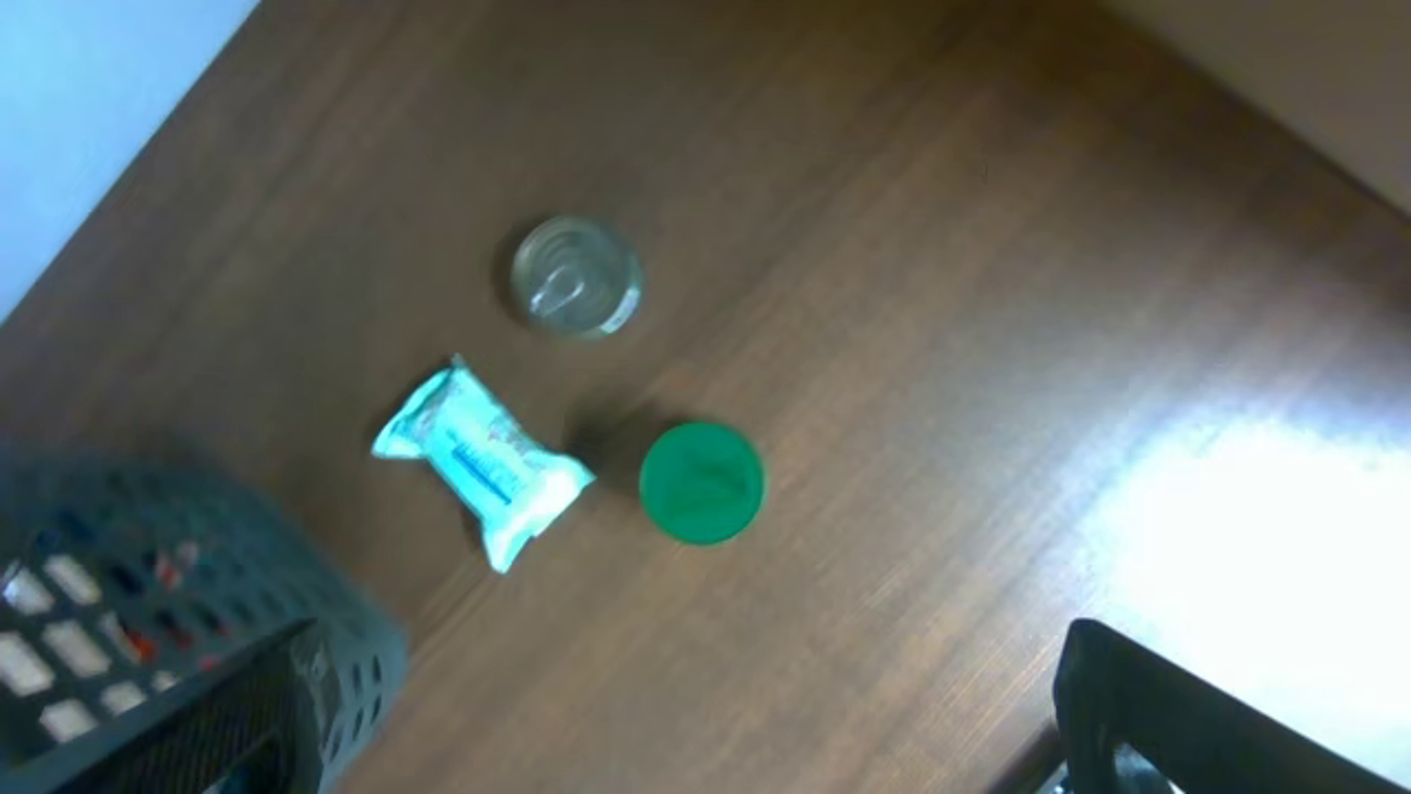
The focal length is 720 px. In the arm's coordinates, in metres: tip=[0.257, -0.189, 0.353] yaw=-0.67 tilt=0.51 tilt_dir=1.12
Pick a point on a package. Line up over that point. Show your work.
Package: at (516, 484)
Spot straight below the gripper: (766, 501)
Offset right in the image ≈ -0.154 m
Offset up in the image ≈ 0.004 m
Image right, in the arm's axes = (cos(yaw), sin(yaw)) = (cos(-0.67), sin(-0.67)) = (0.784, -0.621)
Image up, in the arm's axes = (-sin(yaw), cos(yaw)) = (0.621, 0.784)
Move = offset right × image right + offset up × image up = -0.154 × (0.784, -0.621) + 0.004 × (0.621, 0.784) = (-0.118, 0.099) m
Goal = tip + move = (0.257, -0.189) + (-0.118, 0.099) = (0.139, -0.090) m
Length of the move = √((-0.118)² + 0.099²) = 0.154 m
Already lined up (within 0.02 m)? 0.154 ≥ 0.02, so no
